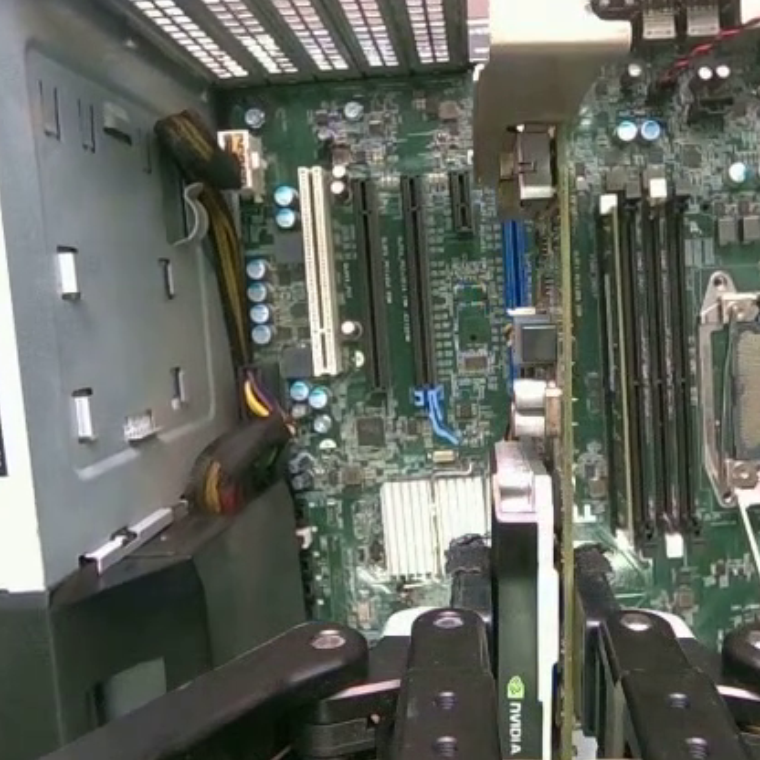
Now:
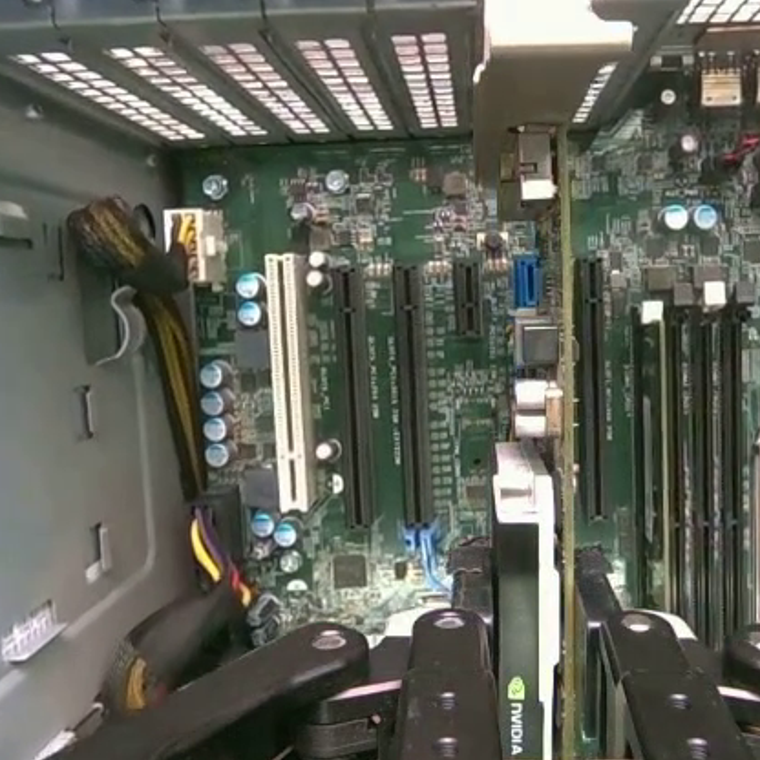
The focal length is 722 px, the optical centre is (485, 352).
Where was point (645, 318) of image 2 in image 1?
[603, 210]
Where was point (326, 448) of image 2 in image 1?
[350, 326]
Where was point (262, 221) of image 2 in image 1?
[293, 145]
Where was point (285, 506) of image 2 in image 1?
[318, 372]
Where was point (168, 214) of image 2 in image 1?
[221, 135]
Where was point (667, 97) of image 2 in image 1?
hidden
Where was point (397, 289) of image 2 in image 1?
[404, 196]
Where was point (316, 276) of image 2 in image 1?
[339, 186]
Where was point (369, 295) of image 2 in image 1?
[382, 202]
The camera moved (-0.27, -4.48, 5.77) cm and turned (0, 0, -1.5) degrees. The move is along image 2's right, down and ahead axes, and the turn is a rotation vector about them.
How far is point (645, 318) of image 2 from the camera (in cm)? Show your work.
Match in image 1: (603, 210)
Lens distortion: small
With the camera's turn undone = (603, 210) rotated by (0, 0, 1.5) degrees = (607, 213)
Shift in y = 213 - 318 = -105 px
Pixels from centre = 213 - 352 = -139 px
Depth = (focal length * move down - pixels from centre * move ahead) / shift = (722 * (-4.48) - (-139) * 5.77) / (-105) = (-3234.56 - (-802.03)) / (-105) = -2432.53 / (-105) = 23.2 cm
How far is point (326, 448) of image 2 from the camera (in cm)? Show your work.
Match in image 1: (350, 326)
Lens distortion: small
With the camera's turn undone = (350, 326) rotated by (0, 0, 1.5) degrees = (351, 322)
Shift in y = 322 - 448 = -126 px
Pixels from centre = 322 - 352 = -30 px
Depth = (focal length * move down - pixels from centre * move ahead) / shift = (722 * (-4.48) - (-30) * 5.77) / (-126) = (-3234.56 - (-173.1)) / (-126) = -3061.46 / (-126) = 24.3 cm
